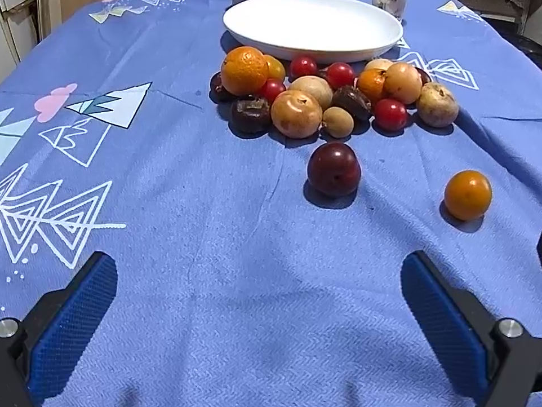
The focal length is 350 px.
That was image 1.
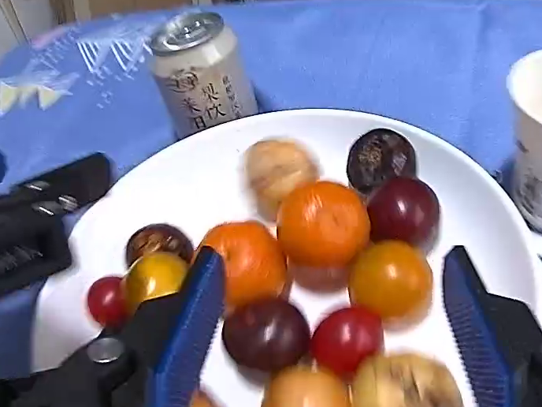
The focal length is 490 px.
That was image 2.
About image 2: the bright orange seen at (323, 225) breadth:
0.04 m.
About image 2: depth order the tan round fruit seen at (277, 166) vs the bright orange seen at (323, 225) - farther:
The tan round fruit.
